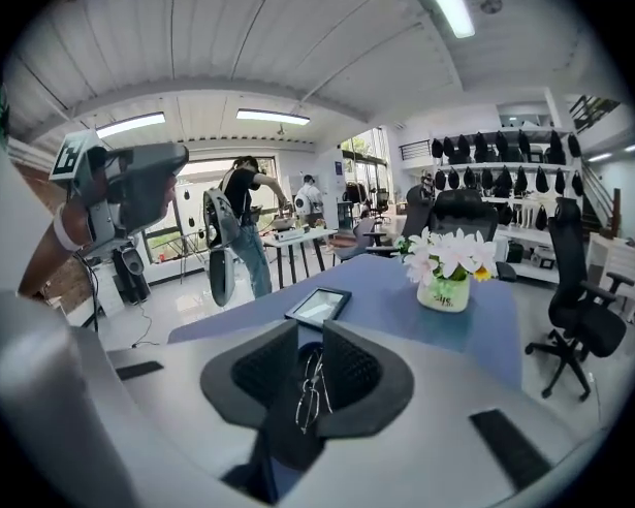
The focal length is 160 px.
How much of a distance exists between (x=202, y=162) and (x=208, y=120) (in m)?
1.371

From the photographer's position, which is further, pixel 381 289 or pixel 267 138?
pixel 267 138

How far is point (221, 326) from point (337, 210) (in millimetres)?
4552

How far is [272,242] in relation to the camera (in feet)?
5.034

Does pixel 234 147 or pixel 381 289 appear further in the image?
pixel 234 147

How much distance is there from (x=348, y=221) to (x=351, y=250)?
3.249 meters

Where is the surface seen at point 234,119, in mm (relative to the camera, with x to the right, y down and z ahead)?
(-1535, -2531, 2124)

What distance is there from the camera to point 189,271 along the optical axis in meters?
3.019

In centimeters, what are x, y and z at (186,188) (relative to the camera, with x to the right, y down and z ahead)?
(-313.8, -155.0, 286.0)

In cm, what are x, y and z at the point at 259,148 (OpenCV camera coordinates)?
(-148.0, -273.7, 338.9)

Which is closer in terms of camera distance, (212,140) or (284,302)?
(284,302)

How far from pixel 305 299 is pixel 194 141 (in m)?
4.227

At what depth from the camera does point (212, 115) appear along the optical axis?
1.778 metres

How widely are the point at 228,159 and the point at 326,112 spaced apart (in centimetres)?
266.5

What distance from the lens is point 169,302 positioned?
2009 mm

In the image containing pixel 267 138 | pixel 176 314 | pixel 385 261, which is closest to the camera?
pixel 385 261

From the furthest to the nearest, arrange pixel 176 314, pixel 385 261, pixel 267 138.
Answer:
pixel 267 138 > pixel 176 314 > pixel 385 261

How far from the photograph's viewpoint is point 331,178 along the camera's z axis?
480.3 cm

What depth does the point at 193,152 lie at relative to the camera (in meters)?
2.540

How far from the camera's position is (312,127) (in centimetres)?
304.0

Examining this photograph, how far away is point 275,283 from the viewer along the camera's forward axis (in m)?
2.506

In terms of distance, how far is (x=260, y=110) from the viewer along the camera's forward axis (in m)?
1.668

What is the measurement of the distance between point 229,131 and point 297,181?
1.970 m
